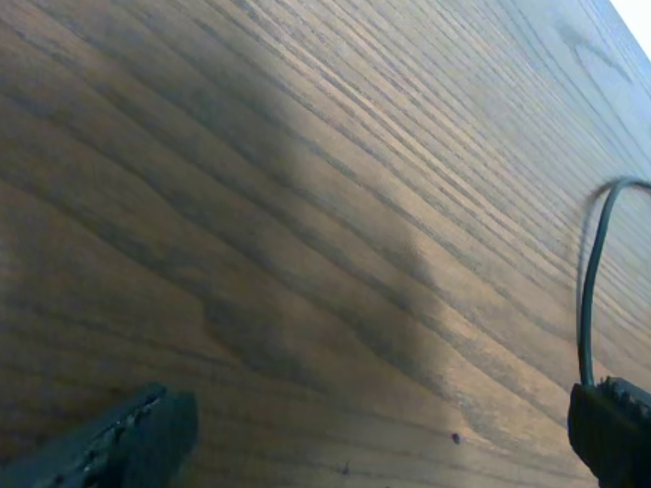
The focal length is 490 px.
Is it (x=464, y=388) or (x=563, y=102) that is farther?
(x=563, y=102)

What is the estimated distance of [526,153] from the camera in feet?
0.73

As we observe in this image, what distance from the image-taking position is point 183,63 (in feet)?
0.41

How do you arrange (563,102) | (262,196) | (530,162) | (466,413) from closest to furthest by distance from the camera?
(262,196) → (466,413) → (530,162) → (563,102)

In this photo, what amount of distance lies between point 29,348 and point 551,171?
225 millimetres

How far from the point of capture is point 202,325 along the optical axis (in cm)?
11.3

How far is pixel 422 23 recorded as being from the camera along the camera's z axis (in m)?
0.19

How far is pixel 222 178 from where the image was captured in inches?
4.88

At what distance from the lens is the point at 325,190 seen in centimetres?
14.3

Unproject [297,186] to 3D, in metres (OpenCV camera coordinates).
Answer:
(-0.007, -0.016, 0.137)

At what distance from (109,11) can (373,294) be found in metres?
0.10

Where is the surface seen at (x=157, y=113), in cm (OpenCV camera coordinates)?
(-3.9, -3.1, 11.8)

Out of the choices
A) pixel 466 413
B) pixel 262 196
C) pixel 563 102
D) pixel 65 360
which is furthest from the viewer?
pixel 563 102

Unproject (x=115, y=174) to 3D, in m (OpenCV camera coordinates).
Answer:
(-0.044, -0.015, 0.109)

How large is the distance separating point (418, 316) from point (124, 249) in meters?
0.09

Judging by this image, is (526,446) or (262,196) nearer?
(262,196)

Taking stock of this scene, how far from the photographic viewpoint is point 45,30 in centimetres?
10.7

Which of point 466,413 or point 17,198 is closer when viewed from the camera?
point 17,198

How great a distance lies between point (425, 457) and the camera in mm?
144

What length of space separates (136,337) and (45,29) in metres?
0.07

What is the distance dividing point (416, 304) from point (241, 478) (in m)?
0.07

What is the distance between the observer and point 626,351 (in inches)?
9.56

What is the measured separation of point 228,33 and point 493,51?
0.14 meters
